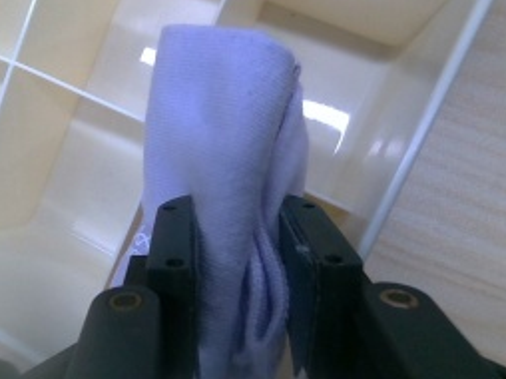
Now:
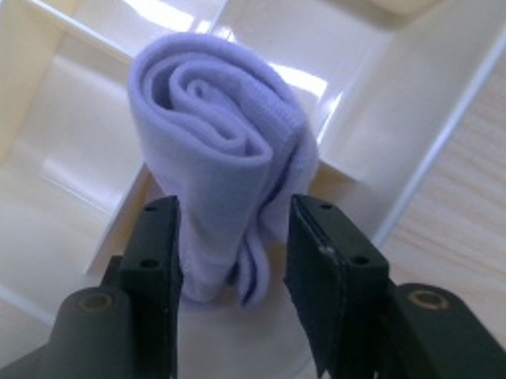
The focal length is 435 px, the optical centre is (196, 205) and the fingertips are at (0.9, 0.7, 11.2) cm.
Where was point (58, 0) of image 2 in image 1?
[68, 74]
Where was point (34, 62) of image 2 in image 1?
[53, 126]
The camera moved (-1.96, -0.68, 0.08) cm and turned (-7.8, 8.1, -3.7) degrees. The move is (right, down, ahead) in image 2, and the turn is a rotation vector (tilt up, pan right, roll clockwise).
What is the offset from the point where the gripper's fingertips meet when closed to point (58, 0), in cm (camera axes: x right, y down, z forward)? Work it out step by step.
Same point in image 1: (68, 74)
Lens distortion: small
Corrected for the turn = (68, 74) rotated by (7.8, -8.1, 3.7) degrees = (0, -14)
Disparity in x = 0 - 58 = -58 px
Pixels from centre = 0 - 196 = -196 px
Depth = (focal length · move right - pixels from centre · move ahead) / disparity = (435 · (-1.96) - (-196) · 0.08) / (-58) = (-852.6 - (-15.68)) / (-58) = -836.92 / (-58) = 14.4 cm
Right of the camera = (x - centre x) · depth / focal length = (58 - 196) · 14.4 / 435 = -4.6 cm
Down from the camera = (y - centre y) · depth / focal length = (0 - 205) · 14.4 / 435 = -6.8 cm
Offset = (right, down, depth) - fingertips = (-4.6, -6.8, 14.4) - (0.9, 0.7, 11.2) = (-5.5, -7.5, 3.2) cm
If I closed now, would that point be between the fingertips? no
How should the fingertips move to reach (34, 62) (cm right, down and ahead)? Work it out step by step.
Same point in image 1: (53, 126)
Lens distortion: small
Corrected for the turn = (53, 126) rotated by (7.8, -8.1, 3.7) degrees = (-18, 44)
Disparity in x = -18 - 34 = -52 px
Pixels from centre = -18 - 196 = -214 px
Depth = (focal length · move right - pixels from centre · move ahead) / disparity = (435 · (-1.96) - (-214) · 0.08) / (-52) = (-852.6 - (-17.12)) / (-52) = -835.48 / (-52) = 16.1 cm
Right of the camera = (x - centre x) · depth / focal length = (34 - 196) · 16.1 / 435 = -6.0 cm
Down from the camera = (y - centre y) · depth / focal length = (62 - 205) · 16.1 / 435 = -5.3 cm
Offset = (right, down, depth) - fingertips = (-6.0, -5.3, 16.1) - (0.9, 0.7, 11.2) = (-6.9, -6.0, 4.9) cm
If I closed now, would that point be between the fingertips? no
